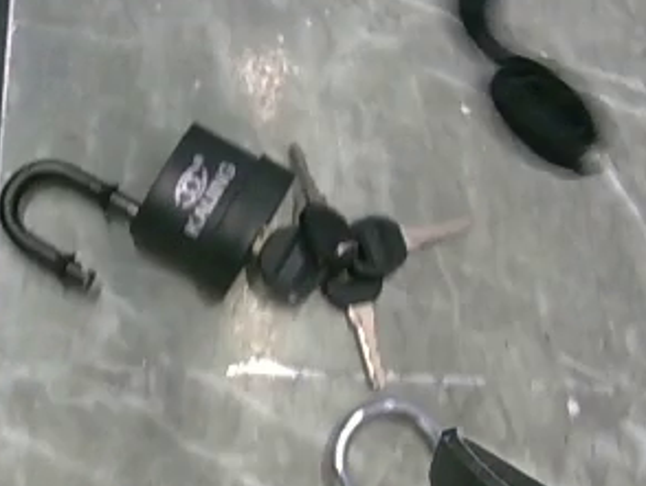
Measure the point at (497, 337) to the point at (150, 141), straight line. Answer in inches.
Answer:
6.8
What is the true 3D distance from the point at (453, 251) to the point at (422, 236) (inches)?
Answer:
0.6
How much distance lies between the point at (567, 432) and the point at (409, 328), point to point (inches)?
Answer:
3.3
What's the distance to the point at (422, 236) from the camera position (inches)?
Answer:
15.4
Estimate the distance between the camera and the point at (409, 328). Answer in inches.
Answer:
15.0
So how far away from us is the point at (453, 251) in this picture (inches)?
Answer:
15.5
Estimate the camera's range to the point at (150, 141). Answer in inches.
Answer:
14.6
